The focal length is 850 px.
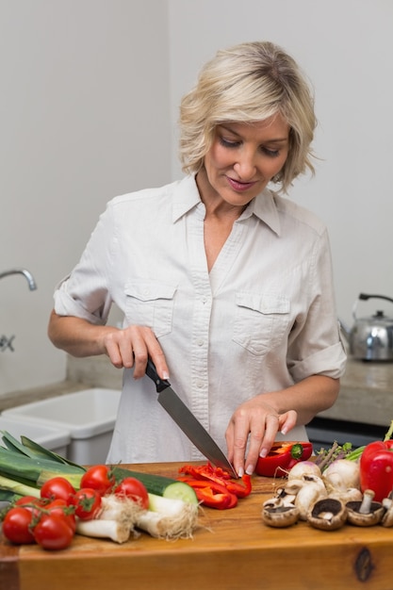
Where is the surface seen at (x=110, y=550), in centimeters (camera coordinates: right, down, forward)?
(-11, 34, 113)

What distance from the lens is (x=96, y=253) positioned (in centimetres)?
185

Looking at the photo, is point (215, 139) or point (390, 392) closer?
point (215, 139)

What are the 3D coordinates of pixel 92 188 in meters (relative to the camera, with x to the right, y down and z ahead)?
(-0.42, -0.43, 3.43)

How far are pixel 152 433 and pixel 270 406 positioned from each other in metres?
0.30

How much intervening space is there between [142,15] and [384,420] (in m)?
2.05

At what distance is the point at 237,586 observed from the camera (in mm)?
1146

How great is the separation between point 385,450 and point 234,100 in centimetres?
69

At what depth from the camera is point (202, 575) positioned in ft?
3.74

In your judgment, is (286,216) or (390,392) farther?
(390,392)

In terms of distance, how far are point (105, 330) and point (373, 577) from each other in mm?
775

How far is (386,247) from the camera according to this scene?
3357 millimetres

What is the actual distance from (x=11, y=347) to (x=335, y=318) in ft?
5.23

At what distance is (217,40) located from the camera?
3.72 m

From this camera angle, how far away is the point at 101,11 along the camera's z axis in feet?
11.2

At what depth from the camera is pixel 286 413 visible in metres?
1.58

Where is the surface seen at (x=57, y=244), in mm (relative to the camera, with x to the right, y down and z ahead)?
(-536, -194, 3277)

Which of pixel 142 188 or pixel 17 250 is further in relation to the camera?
pixel 142 188

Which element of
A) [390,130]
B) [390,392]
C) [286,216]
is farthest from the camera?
[390,130]

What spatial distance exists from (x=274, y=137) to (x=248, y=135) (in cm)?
5

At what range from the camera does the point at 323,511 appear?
1.23 metres

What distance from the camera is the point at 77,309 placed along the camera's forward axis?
189 cm

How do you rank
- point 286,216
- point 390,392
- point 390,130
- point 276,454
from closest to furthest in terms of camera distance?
point 276,454 → point 286,216 → point 390,392 → point 390,130
